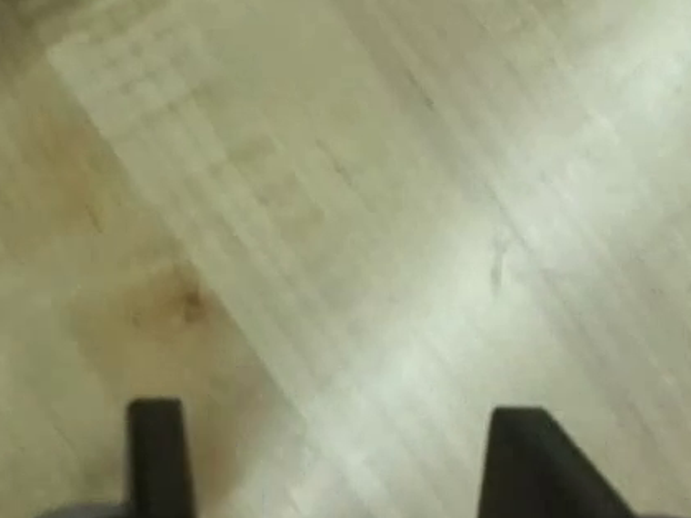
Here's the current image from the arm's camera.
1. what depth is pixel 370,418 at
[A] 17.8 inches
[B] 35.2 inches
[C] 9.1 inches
[C] 9.1 inches
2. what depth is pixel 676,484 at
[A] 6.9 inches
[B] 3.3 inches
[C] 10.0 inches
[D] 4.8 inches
[C] 10.0 inches
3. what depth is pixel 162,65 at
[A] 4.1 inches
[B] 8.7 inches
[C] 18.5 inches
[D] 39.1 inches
[B] 8.7 inches
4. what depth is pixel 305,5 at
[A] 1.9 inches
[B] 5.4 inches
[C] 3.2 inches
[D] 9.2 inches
[D] 9.2 inches
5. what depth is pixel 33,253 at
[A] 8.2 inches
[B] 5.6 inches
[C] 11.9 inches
[A] 8.2 inches
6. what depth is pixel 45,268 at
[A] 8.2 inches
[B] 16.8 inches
[A] 8.2 inches
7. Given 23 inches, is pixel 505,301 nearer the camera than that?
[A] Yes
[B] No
[A] Yes
